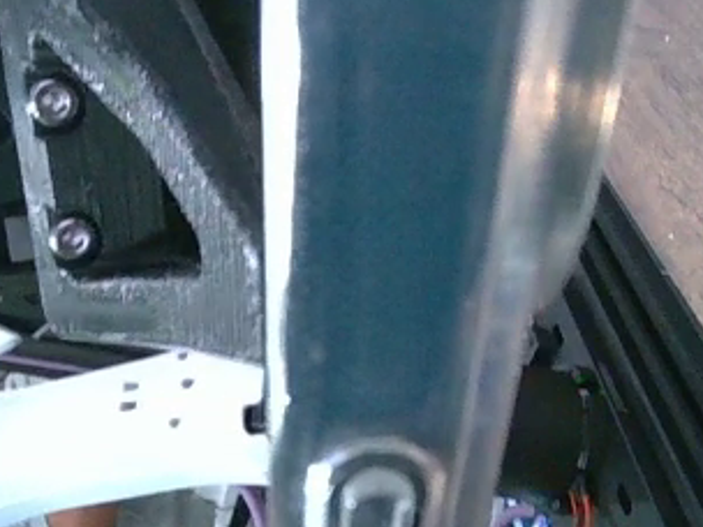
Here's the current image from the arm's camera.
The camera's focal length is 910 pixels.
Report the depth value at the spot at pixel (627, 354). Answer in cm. 40.1
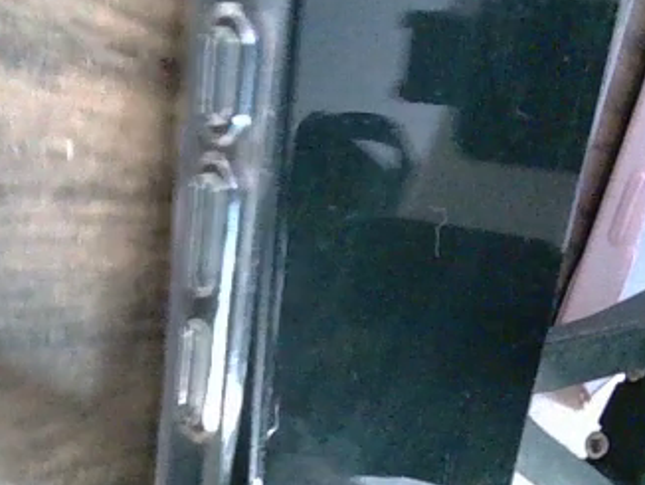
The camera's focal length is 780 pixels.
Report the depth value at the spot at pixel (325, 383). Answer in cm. 9.3
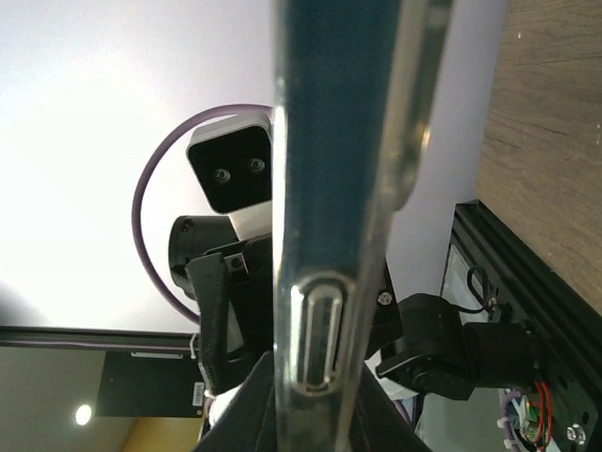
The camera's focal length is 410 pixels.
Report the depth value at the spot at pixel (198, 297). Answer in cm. 18.0
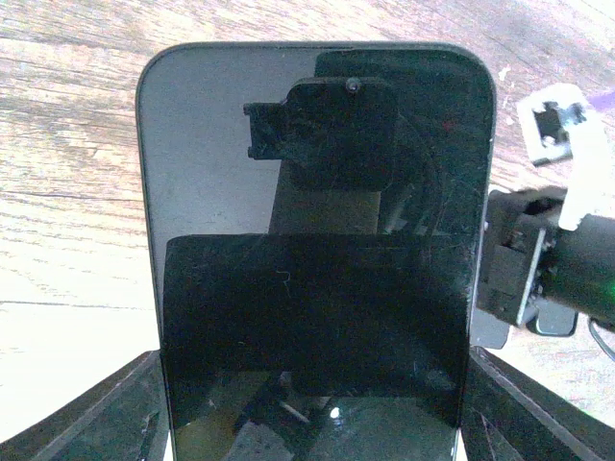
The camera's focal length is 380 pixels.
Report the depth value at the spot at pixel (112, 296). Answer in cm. 22.0
